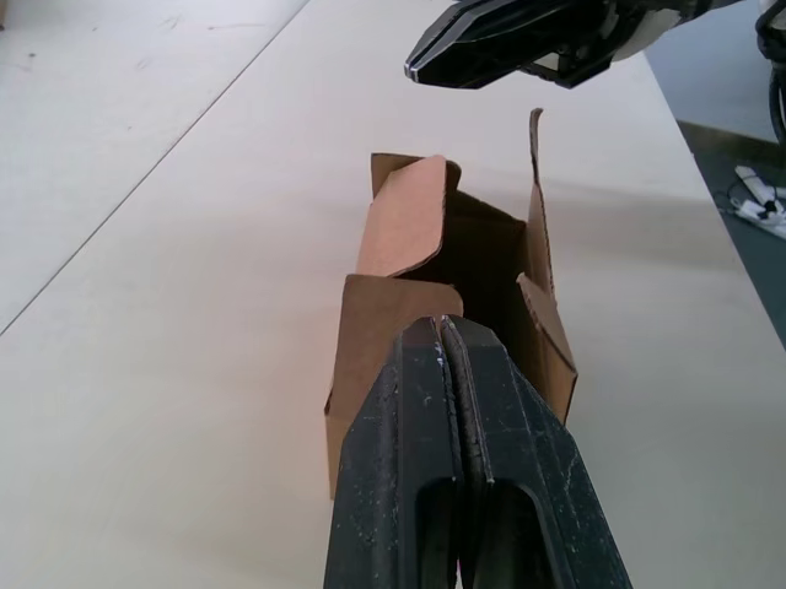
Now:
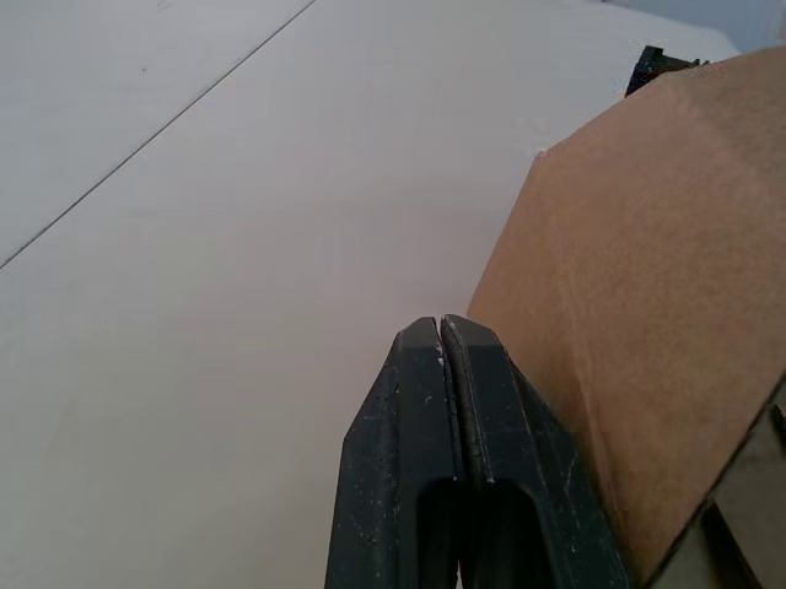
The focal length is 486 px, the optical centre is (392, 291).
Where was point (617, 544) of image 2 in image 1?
on the gripper
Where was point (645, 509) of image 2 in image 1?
on the gripper
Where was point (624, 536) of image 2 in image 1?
on the gripper
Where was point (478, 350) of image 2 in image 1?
on the gripper
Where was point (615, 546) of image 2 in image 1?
on the gripper
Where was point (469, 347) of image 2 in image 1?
on the gripper
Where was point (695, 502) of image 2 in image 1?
on the gripper
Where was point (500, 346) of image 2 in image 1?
on the gripper
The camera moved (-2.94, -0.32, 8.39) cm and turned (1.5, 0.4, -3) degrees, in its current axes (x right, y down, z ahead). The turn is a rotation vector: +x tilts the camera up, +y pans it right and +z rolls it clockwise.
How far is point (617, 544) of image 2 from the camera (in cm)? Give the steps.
Same point in image 1: it moves with the camera, so can't triangulate
Estimated depth ~ 5.5 cm
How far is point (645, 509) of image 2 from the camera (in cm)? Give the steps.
Same point in image 1: it moves with the camera, so can't triangulate
Estimated depth ~ 6.0 cm
